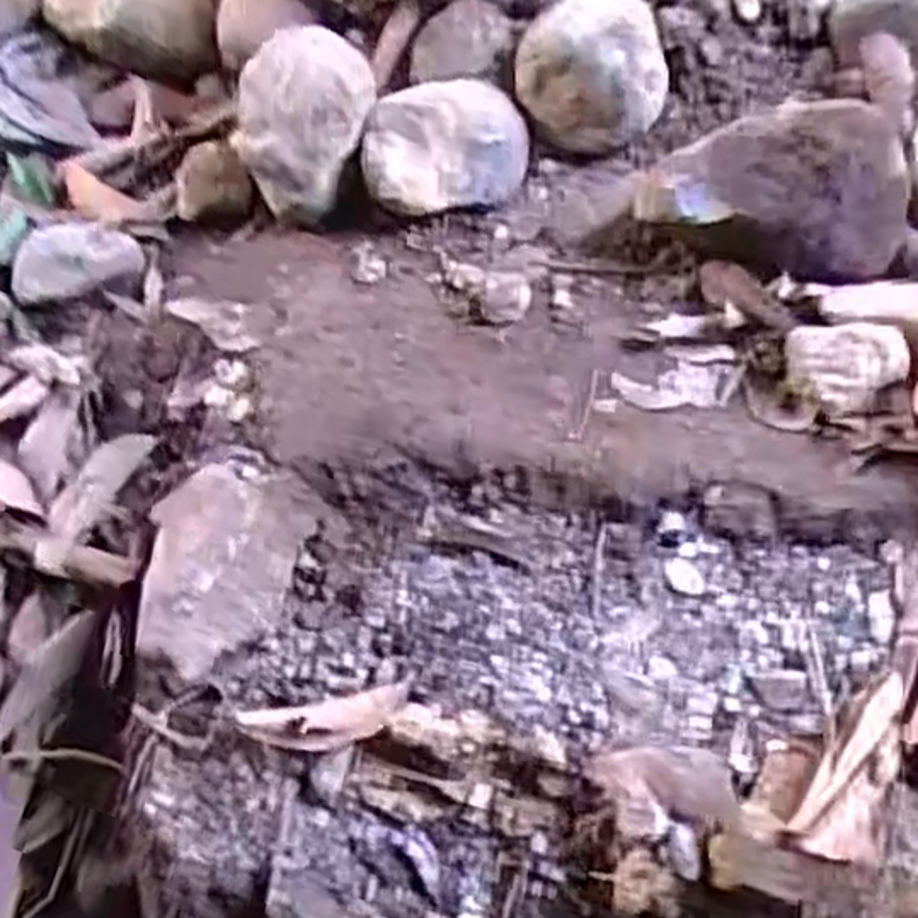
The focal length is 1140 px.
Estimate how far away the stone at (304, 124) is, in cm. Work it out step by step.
Endpoints: (305, 24), (305, 224)
Physical span ≈ 14.6 cm
Span in pixels = 224 - 24 = 200 px
Distance = focal length × physical span / span in pixels = 1140 × 14.6 / 200 = 83.2 cm
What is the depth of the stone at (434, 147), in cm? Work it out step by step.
Endpoints: (361, 147), (530, 147)
Physical span ≈ 12.1 cm
Span in pixels = 530 - 361 = 169 px
Distance = focal length × physical span / span in pixels = 1140 × 12.1 / 169 = 81.6 cm
